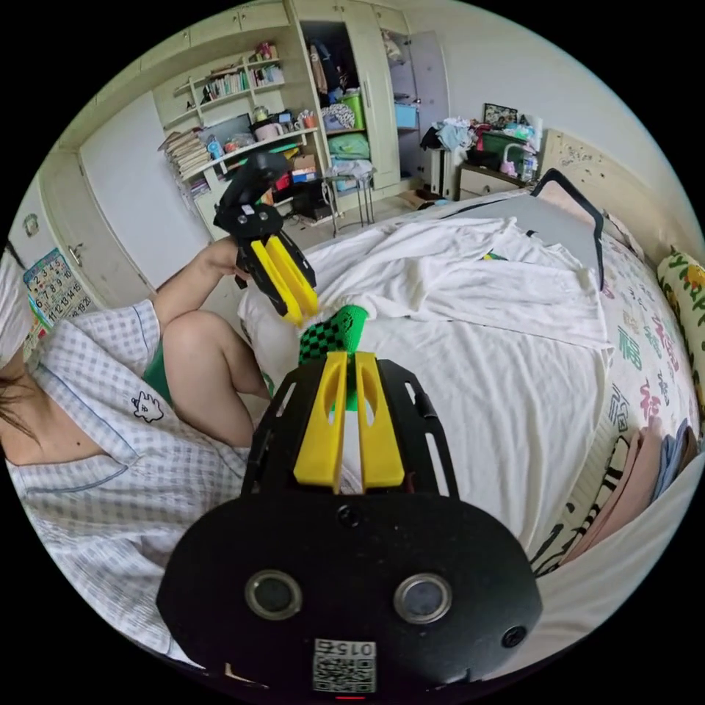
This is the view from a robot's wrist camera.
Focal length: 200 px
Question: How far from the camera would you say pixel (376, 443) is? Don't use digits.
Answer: seven centimetres

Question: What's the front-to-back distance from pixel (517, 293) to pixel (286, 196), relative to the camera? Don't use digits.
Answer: one hundred sixty centimetres

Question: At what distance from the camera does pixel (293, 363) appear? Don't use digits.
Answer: twenty-nine centimetres

